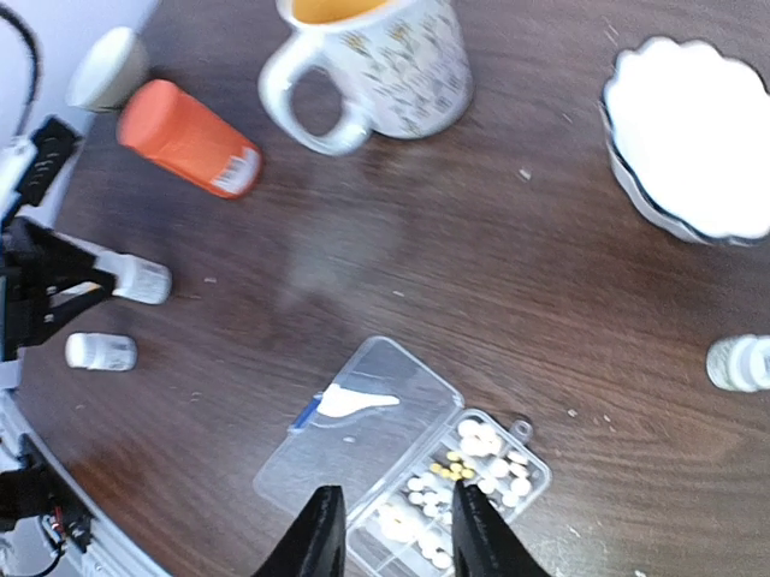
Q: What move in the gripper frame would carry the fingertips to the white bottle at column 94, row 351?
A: 26 cm left, 8 cm down, 18 cm forward
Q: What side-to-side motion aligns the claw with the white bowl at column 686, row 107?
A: 18 cm right
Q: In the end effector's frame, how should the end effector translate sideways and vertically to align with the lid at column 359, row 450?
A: 2 cm left, 11 cm down
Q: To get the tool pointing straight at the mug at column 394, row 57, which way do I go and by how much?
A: 0 cm left, 12 cm up
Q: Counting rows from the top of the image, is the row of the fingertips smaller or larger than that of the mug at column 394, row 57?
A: larger
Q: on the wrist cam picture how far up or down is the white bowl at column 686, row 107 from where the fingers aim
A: 11 cm up
